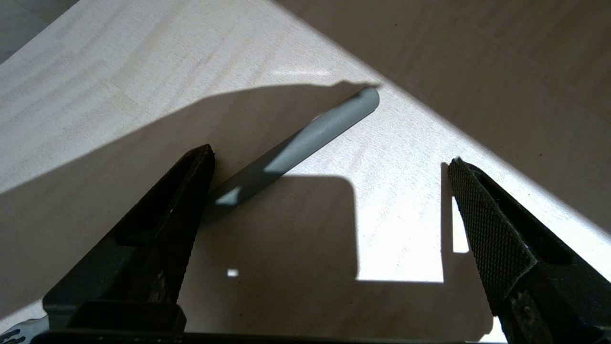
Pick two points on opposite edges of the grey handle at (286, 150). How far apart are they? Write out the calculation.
Real span ≈ 1.1 cm
Edges: (281, 142), (297, 165)
Span in pixels = sqrt((297 - 281)^2 + (165 - 142)^2) = 28 px
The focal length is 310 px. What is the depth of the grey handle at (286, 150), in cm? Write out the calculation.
Depth = focal length * real span / span in pixels = 310 * 1.1 / 28 = 12.2 cm
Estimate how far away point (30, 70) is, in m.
0.138
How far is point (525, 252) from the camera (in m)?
0.076
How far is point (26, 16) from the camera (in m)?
0.142
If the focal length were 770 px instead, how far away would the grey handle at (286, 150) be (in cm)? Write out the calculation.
Depth = focal length * real span / span in pixels = 770 * 1.1 / 28 = 30.3 cm
